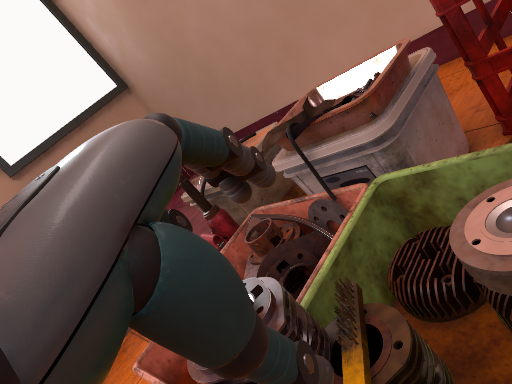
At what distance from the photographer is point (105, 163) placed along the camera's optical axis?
104 millimetres

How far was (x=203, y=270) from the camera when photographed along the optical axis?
4.00 inches

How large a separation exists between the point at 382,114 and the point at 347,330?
0.319 meters

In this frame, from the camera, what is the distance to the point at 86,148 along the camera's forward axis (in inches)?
4.49

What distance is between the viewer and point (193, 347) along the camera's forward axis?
10.6 cm

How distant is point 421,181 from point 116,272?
0.528 meters

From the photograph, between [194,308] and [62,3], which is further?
[62,3]

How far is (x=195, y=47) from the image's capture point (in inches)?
66.16

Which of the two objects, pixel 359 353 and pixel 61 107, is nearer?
pixel 359 353

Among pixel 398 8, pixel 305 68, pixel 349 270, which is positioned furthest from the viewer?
pixel 305 68

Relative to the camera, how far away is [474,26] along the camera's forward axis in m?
0.992

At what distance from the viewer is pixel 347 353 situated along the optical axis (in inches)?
13.97

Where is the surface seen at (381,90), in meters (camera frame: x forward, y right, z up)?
(0.557, 0.177, 0.143)

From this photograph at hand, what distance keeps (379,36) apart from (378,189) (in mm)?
755

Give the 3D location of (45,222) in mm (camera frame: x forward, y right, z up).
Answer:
(84, -45, -6)

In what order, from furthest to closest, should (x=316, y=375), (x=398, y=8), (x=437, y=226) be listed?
(x=398, y=8), (x=437, y=226), (x=316, y=375)

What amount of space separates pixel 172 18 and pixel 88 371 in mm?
1762

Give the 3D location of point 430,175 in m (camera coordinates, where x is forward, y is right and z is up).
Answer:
(0.531, 0.234, 0.022)

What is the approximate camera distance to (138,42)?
6.234 ft

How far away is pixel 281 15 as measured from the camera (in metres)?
1.312

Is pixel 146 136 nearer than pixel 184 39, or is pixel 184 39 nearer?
pixel 146 136

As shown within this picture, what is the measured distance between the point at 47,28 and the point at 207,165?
2332 mm

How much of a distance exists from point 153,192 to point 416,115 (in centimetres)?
57.8
